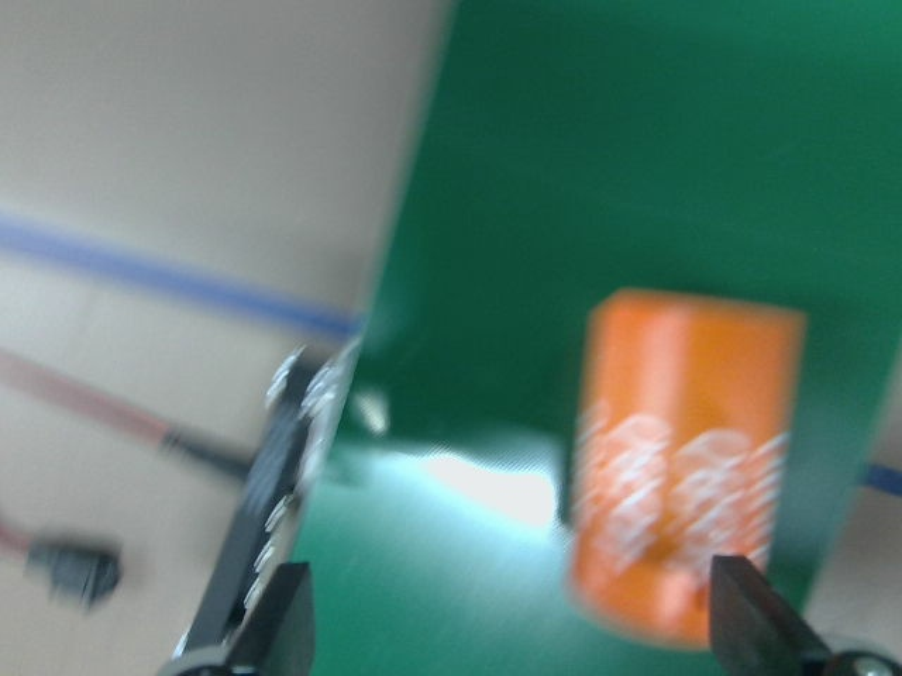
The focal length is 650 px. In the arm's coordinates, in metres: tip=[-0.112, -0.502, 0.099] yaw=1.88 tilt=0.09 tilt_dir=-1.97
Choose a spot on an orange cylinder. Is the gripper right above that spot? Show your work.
Orange cylinder: pixel (691, 373)
Spot straight below the gripper: (505, 526)
Error right in the image ≈ 0.047 m
Error up in the image ≈ 0.048 m
Image right, in the arm's axes = (cos(yaw), sin(yaw)) = (cos(1.88), sin(1.88)) = (-0.304, 0.953)
Image up, in the arm's axes = (-sin(yaw), cos(yaw)) = (-0.953, -0.304)
Move = error right × image right + error up × image up = 0.047 × (-0.304, 0.953) + 0.048 × (-0.953, -0.304) = (-0.060, 0.030) m
New position = tip + move = (-0.112, -0.502) + (-0.060, 0.030) = (-0.172, -0.472) m
Distance to move = √((-0.060)² + 0.030²) = 0.067 m
Lined up (within 0.02 m)? 0.067 ≥ 0.02, so no
